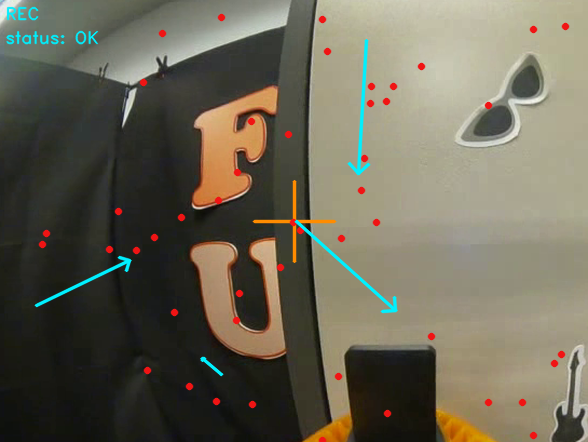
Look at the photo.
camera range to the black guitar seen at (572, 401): 9.4 cm
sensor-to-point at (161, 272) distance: 83.3 cm
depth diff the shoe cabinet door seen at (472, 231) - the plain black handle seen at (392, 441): 2.8 cm
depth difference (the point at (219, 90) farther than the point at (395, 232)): 77.2 cm
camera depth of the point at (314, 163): 14.8 cm
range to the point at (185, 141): 89.6 cm
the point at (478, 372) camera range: 11.3 cm
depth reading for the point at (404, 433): 9.1 cm
